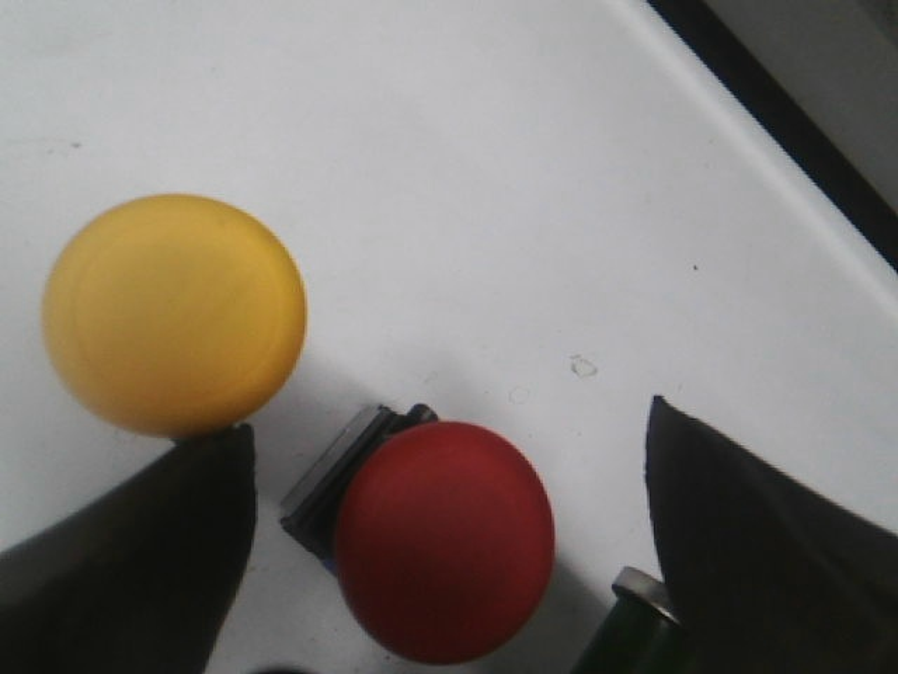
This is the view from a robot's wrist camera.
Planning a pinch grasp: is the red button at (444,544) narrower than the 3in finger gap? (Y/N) Y
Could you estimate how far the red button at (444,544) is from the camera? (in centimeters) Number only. 11.4
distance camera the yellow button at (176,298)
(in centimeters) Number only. 10.7
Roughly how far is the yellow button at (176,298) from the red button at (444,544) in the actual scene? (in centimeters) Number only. 5.8
